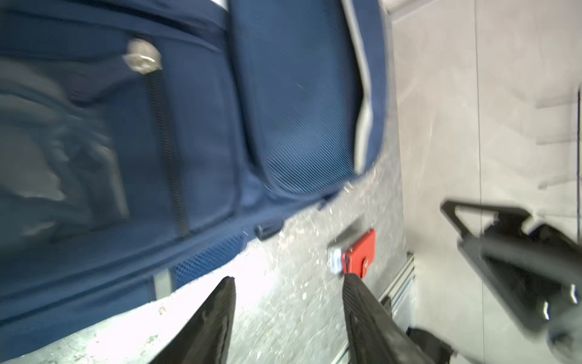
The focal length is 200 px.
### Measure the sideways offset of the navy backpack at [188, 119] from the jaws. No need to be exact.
left by 61 mm

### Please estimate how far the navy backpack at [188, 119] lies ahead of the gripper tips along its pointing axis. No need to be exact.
~62 mm

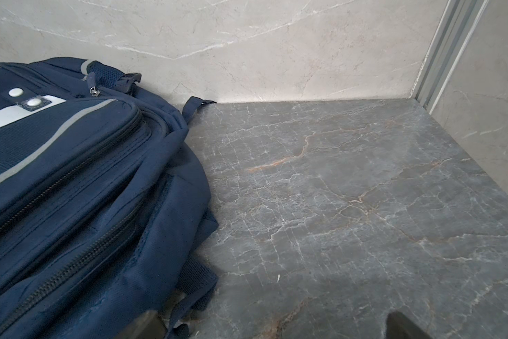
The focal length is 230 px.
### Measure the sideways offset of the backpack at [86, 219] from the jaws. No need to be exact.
left by 139 mm

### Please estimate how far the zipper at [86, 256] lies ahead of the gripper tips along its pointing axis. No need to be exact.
~48 mm

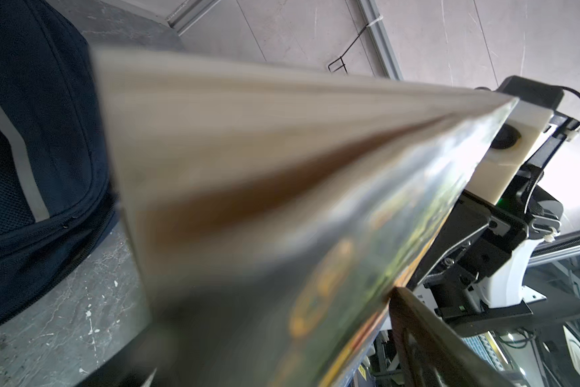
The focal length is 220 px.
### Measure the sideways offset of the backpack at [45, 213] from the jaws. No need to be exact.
left by 213 mm

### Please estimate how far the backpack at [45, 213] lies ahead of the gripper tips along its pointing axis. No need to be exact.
~96 mm

